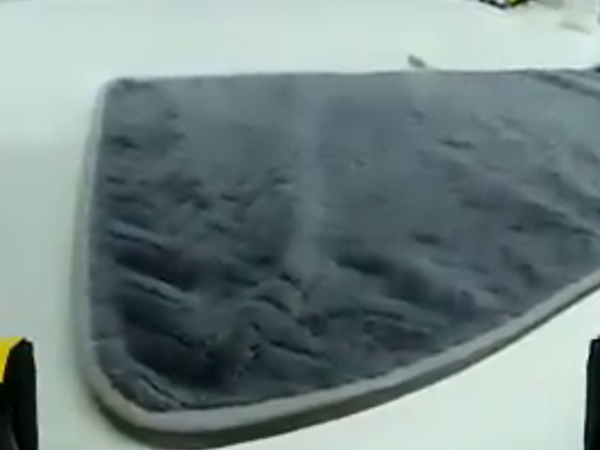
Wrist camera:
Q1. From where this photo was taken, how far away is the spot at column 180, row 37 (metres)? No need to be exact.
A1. About 0.58 m

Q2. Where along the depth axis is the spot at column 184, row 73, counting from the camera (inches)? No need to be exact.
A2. About 17 in

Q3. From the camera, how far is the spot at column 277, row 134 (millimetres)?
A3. About 327 mm

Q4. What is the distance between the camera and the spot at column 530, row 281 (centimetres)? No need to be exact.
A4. About 21 cm

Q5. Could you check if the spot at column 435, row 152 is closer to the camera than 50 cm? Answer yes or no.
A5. Yes

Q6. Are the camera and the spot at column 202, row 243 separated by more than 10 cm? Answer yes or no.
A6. Yes

